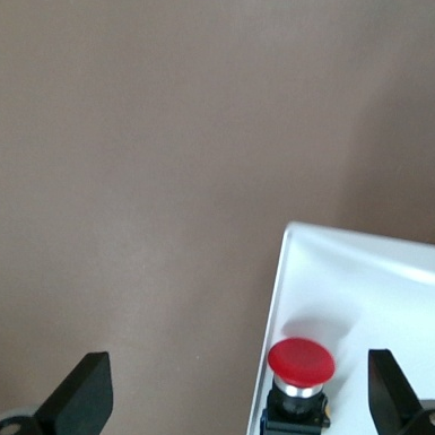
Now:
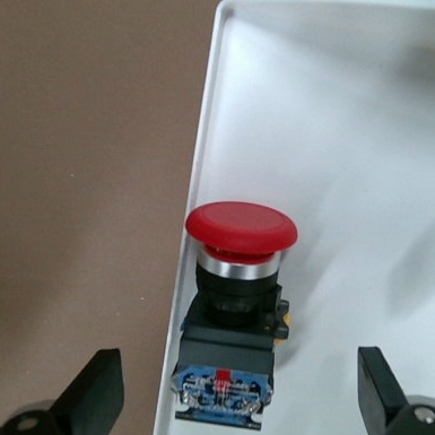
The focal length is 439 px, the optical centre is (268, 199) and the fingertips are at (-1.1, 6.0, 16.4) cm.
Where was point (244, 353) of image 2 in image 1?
out of view
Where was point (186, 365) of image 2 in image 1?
out of view
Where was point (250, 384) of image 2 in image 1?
out of view
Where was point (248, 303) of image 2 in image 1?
[306, 408]
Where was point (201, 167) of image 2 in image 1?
[272, 318]
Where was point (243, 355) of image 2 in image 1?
out of view
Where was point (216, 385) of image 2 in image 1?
out of view
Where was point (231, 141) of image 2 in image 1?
[292, 300]
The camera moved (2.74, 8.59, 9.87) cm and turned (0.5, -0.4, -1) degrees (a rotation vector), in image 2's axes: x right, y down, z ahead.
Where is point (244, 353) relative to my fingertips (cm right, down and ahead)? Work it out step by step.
Match in image 1: out of view, so can't triangulate
Depth by eye ≈ 14.9 cm
Right of the camera = (x - centre x) × depth / focal length = (244 - 268) × 14.9 / 439 = -0.8 cm
Down from the camera = (y - centre y) × depth / focal length = (353 - 199) × 14.9 / 439 = 5.2 cm
From the fingertips = (right, down, depth) - fingertips = (-0.8, 5.2, 14.9) - (-1.1, 6.0, 16.4) = (0.3, -0.8, -1.5) cm
Between the fingers? yes
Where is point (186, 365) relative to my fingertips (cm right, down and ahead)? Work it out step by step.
Match in image 1: out of view, so can't triangulate
Depth by eye ≈ 15.1 cm
Right of the camera = (x - centre x) × depth / focal length = (186 - 268) × 15.1 / 439 = -2.8 cm
Down from the camera = (y - centre y) × depth / focal length = (365 - 199) × 15.1 / 439 = 5.7 cm
From the fingertips = (right, down, depth) - fingertips = (-2.8, 5.7, 15.1) - (-1.1, 6.0, 16.4) = (-1.7, -0.3, -1.3) cm
Between the fingers? yes
